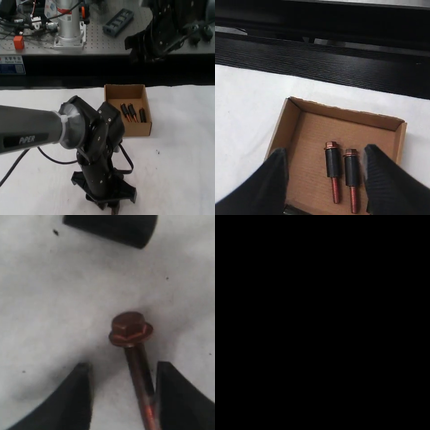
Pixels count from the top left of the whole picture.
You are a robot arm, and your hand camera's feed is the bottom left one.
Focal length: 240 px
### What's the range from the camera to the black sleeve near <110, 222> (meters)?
~0.089 meters

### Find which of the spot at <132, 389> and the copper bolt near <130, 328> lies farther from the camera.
The spot at <132, 389>

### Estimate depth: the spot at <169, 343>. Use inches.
~5.0 inches

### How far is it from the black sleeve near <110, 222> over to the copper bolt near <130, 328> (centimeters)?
~4.4 centimeters

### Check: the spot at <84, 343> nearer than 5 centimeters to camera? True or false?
False

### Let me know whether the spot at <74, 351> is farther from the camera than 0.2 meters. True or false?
False

